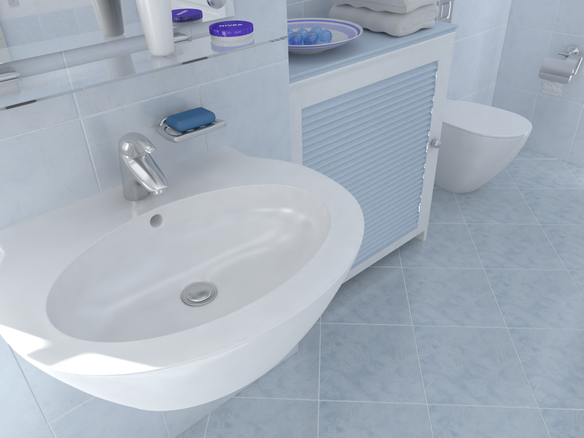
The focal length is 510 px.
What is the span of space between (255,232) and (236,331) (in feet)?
1.26

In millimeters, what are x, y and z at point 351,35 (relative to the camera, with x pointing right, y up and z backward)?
(181, 558, -1540)

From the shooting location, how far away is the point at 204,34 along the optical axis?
3.22ft

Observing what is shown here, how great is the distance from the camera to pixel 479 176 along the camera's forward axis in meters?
2.43

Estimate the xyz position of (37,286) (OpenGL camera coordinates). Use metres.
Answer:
(-0.39, -0.10, -0.78)

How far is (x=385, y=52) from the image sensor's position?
1.57 meters

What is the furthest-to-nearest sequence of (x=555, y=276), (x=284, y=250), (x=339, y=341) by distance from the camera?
1. (x=555, y=276)
2. (x=339, y=341)
3. (x=284, y=250)

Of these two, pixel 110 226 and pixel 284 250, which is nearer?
pixel 110 226

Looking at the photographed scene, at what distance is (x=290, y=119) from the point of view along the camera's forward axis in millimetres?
1278

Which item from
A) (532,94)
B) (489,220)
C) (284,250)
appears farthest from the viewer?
(532,94)

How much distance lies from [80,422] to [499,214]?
199 centimetres

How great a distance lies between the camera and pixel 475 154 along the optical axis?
235 centimetres

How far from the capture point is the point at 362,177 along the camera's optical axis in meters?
1.75

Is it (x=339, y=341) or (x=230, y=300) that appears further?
(x=339, y=341)

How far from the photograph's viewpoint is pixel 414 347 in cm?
175

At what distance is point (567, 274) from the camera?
2040mm

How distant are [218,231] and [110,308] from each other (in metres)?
0.26

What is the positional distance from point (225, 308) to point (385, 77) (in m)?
1.02

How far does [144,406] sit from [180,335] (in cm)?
16

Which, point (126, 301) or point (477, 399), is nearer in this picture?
point (126, 301)

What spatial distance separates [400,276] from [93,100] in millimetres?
1458

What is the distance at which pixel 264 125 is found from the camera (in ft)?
4.04

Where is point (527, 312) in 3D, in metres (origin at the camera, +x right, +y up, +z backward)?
(0.87, -0.35, -1.87)
